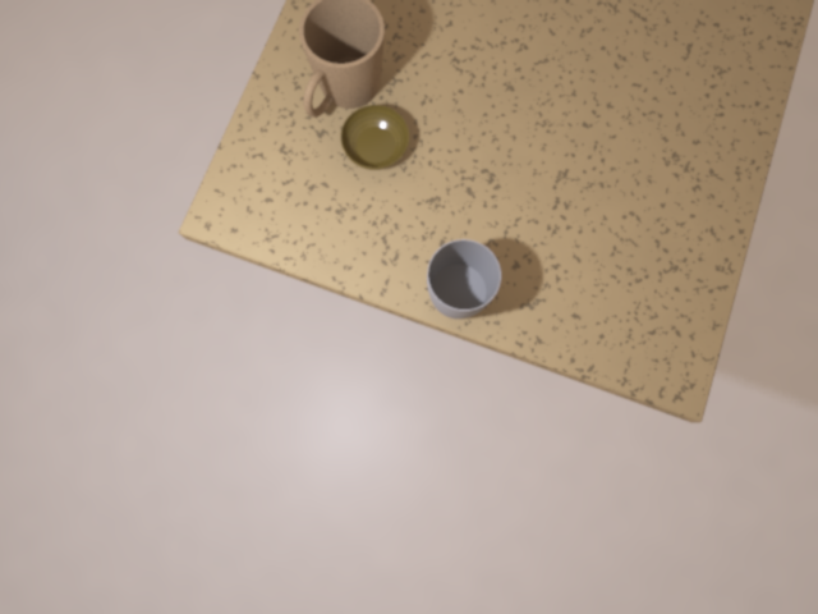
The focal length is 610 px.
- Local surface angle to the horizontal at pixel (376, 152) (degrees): 0
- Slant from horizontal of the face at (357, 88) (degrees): 84
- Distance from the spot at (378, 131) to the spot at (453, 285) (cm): 21
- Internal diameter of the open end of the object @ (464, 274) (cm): 7
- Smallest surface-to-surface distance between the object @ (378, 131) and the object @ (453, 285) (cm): 13
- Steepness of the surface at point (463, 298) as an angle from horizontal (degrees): 0
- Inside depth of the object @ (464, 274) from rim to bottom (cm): 7
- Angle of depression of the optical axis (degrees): 78
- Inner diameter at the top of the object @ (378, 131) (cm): 8
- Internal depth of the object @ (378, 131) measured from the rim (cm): 2
